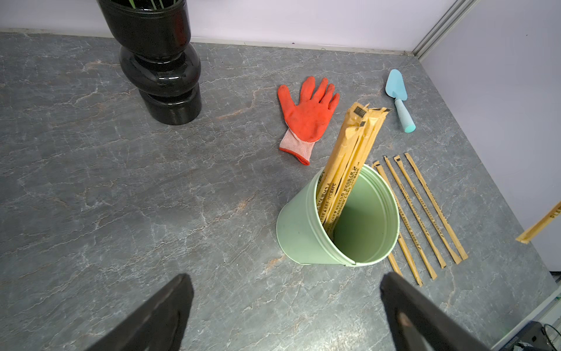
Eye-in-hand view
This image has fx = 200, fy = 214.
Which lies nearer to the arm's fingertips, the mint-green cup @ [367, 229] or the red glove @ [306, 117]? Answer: mint-green cup
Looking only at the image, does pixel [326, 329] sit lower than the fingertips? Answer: yes
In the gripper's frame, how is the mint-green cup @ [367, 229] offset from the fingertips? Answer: 110 mm to the right, 91 mm down and 137 mm forward
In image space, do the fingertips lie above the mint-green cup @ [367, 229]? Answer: no
